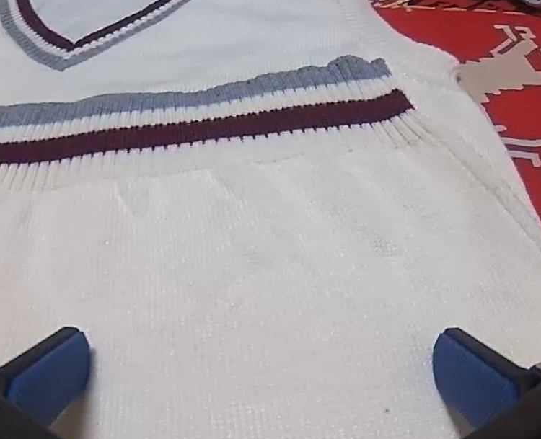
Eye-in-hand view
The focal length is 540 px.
Question: How distant is pixel column 156, row 295 from pixel column 133, row 357 (m)?
Answer: approx. 0.023 m

Question: How far is pixel column 213, row 324 to pixel column 291, row 278 (m)?
Answer: approx. 0.029 m

Question: How far does the camera sit from pixel column 156, row 295 (m)?
Answer: approx. 0.168 m

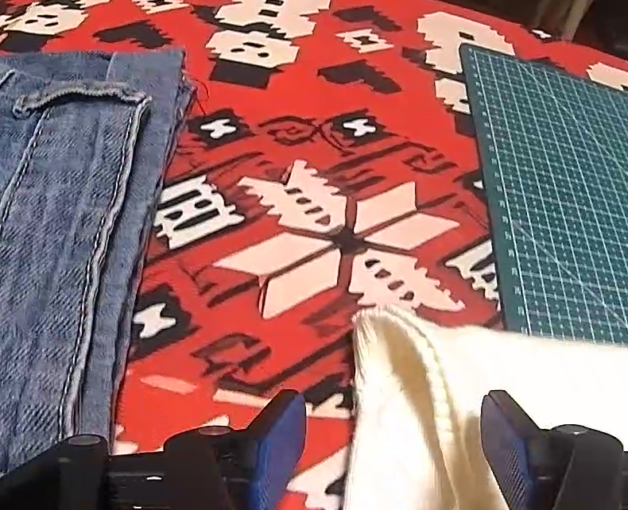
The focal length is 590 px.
Question: How distant is pixel column 217, row 339 from pixel column 600, row 479 (m)?
Answer: approx. 0.143 m

Question: How far is pixel column 561, row 182 to pixel column 344, row 298 (m)?
Answer: approx. 0.144 m

Question: How far does the camera sit from pixel column 346, row 60 (m)?
Answer: approx. 0.326 m

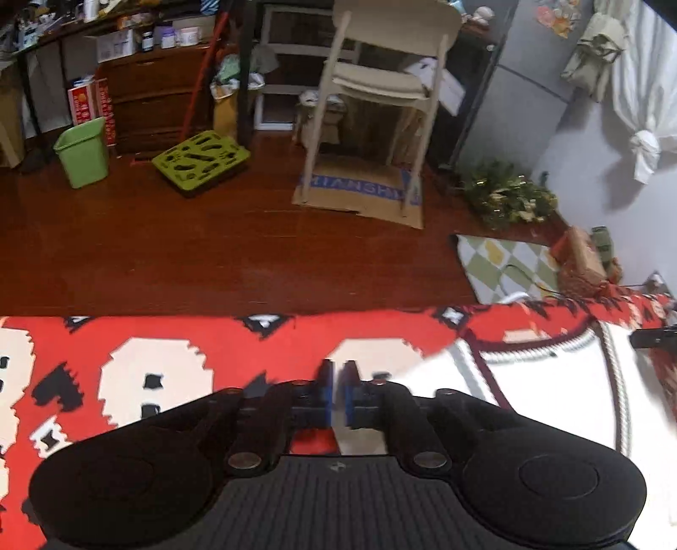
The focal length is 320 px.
Question: How distant is pixel column 143, row 176 from pixel column 533, row 224 (m)?
Answer: approx. 1.771 m

Question: How far is pixel column 261, row 438 to pixel column 142, row 378 (m)?
Answer: approx. 0.119 m

Question: How far does the camera sit from pixel column 499, row 189 (m)?
Answer: approx. 1.210 m

